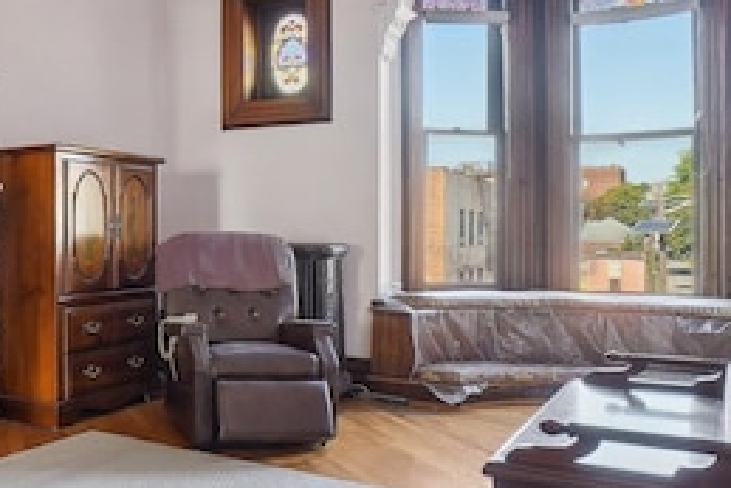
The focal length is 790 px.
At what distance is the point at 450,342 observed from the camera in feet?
17.5

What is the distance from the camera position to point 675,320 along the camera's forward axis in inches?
206

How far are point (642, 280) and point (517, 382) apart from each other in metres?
1.41

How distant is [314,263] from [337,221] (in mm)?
396

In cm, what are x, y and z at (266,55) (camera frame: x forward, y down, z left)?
(556, -134, 72)

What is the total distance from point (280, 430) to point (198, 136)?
101 inches

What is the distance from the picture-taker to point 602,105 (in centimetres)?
598

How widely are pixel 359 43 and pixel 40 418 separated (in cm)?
308

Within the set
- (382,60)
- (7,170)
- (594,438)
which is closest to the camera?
(594,438)

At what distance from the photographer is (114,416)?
437cm

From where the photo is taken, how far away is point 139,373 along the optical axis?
15.2ft

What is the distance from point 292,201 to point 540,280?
184 cm

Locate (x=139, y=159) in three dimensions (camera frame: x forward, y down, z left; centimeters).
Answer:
(465, -52, 138)

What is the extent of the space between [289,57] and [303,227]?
1.19 m

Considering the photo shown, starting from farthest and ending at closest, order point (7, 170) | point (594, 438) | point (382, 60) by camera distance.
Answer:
1. point (382, 60)
2. point (7, 170)
3. point (594, 438)

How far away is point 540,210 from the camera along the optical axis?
19.7 feet

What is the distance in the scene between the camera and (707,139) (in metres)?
5.71

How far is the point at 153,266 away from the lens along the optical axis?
4818 millimetres

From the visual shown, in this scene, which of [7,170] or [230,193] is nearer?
[7,170]

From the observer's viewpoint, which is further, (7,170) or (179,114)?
(179,114)

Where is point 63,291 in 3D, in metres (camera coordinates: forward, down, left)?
(4.02, 0.26, 1.63)

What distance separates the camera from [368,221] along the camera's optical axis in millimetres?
5242

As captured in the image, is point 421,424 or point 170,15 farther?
point 170,15
